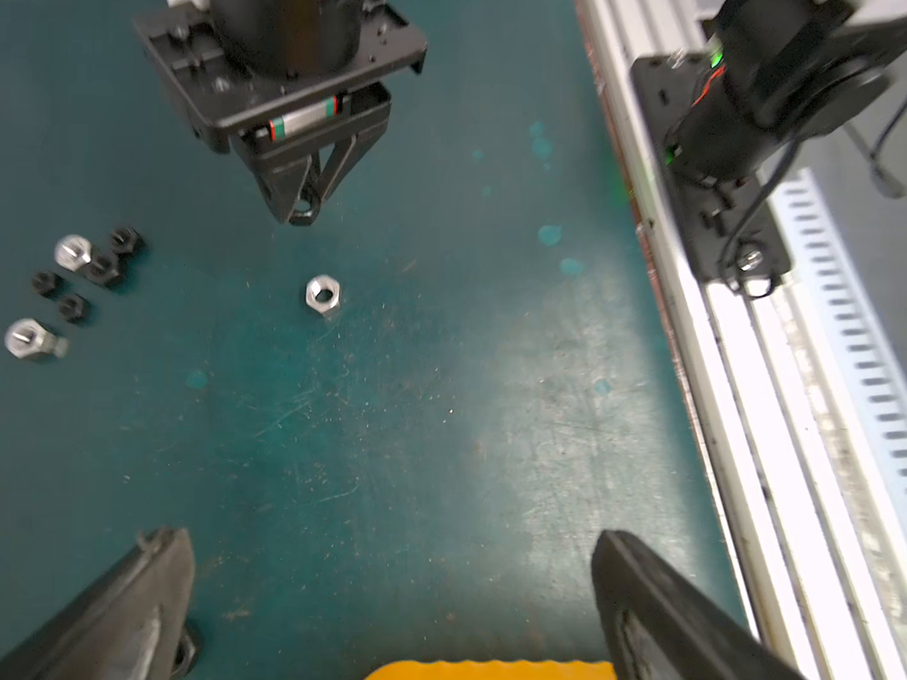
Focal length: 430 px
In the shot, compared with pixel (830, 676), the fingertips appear higher.
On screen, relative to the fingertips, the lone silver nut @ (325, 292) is higher.
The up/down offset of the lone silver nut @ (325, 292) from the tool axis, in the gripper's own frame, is 41 millimetres down.
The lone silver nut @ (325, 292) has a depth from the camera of 312 millimetres.
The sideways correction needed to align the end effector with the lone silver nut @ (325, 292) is 49 millimetres to the left.
